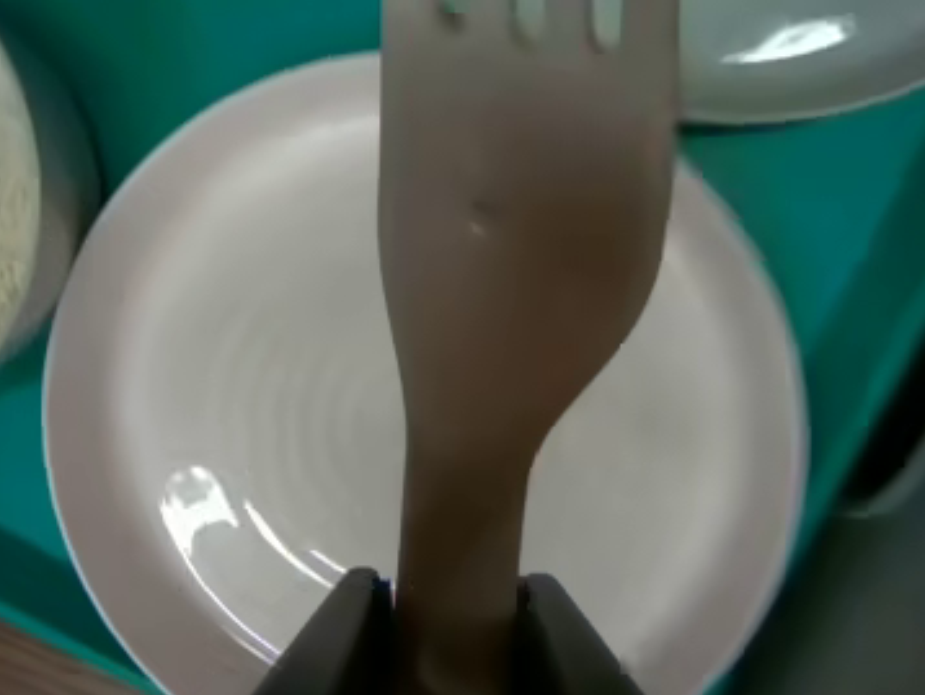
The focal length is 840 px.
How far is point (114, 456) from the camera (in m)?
0.223
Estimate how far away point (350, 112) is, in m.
0.201
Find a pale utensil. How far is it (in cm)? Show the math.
Location: (525, 120)
Edges: (386, 291), (649, 291)
Size in the image = 649 - 386 = 263 px
Real size ~ 2.9 cm
Depth = focal length * real size / size in the image = 840 * 2.9 / 263 = 9.3 cm
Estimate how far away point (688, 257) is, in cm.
19.6
